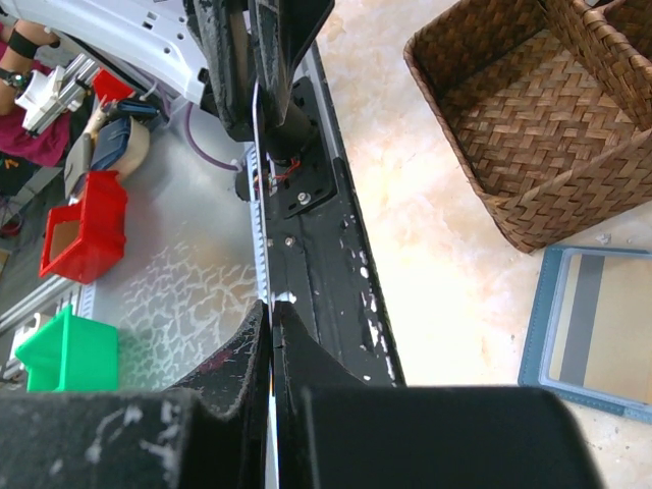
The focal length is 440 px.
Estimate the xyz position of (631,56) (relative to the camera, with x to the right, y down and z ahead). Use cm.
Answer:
(17.6, -10.9, 27.0)

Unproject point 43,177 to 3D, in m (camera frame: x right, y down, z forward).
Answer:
(-2.082, -0.493, 3.055)

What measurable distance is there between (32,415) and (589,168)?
0.962 ft

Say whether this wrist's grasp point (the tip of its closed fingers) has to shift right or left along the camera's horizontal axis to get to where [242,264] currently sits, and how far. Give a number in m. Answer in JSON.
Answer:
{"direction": "left", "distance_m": 0.080}

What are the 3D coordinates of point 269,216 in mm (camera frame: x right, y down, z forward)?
(-67, -32, 507)

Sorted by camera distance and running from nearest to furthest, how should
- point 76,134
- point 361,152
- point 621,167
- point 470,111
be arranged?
1. point 621,167
2. point 470,111
3. point 361,152
4. point 76,134

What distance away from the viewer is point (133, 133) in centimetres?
73.0

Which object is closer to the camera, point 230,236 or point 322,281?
point 322,281

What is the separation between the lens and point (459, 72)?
16.56 inches

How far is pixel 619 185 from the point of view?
0.281 m

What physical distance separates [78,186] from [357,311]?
0.589m

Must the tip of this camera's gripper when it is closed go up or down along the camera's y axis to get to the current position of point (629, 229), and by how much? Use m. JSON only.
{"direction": "up", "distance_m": 0.031}

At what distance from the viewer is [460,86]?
428 mm

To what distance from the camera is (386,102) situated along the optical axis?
18.93 inches

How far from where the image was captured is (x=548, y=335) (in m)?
0.307

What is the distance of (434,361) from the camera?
0.346 meters

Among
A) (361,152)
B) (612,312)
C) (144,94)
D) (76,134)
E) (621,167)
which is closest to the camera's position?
(621,167)

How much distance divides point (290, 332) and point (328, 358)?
0.017 metres

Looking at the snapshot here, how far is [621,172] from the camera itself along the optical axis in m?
0.271

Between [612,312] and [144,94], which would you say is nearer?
[612,312]

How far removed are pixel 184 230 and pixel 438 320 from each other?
0.382 metres

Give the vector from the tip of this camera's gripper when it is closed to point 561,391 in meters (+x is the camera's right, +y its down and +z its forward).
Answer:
(0.166, 0.072, 0.143)

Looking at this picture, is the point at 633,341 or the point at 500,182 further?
the point at 500,182

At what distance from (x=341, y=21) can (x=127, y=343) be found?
20.37 inches

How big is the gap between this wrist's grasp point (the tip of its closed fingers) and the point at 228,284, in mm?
370

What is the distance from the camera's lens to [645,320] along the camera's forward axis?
28.0cm

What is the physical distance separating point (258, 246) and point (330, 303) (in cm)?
12.8
